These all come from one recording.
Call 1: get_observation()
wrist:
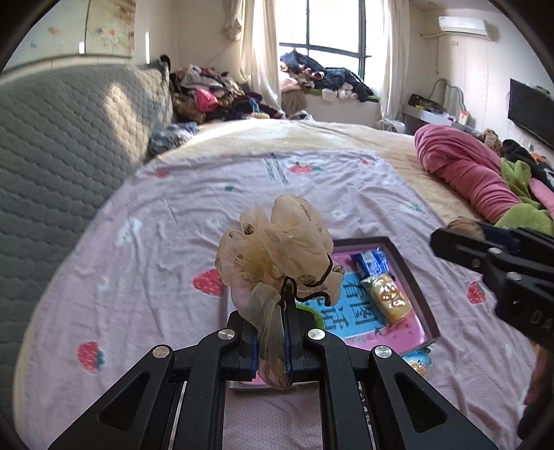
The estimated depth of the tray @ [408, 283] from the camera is 1 foot.
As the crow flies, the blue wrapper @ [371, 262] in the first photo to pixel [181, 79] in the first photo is 6 feet.
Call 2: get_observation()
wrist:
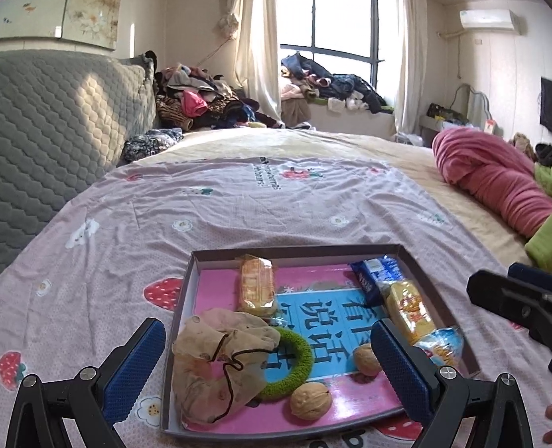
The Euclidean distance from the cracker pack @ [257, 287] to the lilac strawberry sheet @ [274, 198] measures 1 foot.
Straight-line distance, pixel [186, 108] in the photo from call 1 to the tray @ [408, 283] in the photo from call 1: 5 feet.
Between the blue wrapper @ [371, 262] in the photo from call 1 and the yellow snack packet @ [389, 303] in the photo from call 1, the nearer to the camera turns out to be the yellow snack packet.
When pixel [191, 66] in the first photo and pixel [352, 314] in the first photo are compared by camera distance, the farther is pixel [191, 66] in the first photo.
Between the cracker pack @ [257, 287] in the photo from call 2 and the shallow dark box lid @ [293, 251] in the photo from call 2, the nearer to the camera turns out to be the cracker pack.
